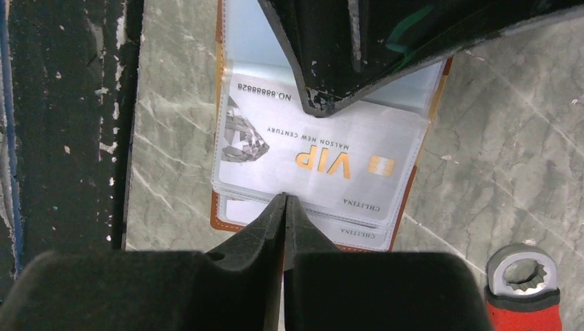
From the viewpoint of this shot, is the point at 269,194 under 8 centimeters away? Return JSON.
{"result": false}
Distance, the point at 533,111 to the point at 269,194 (centimeters)? Return JSON.
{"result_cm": 13.1}
Using depth, how far is the point at 343,225 from the point at 456,156 (centimeters)? Return JSON.
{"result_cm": 6.6}
Work out whether the point at 533,111 or the point at 197,215 is the more distant one. Return JSON.
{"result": "point at 197,215"}
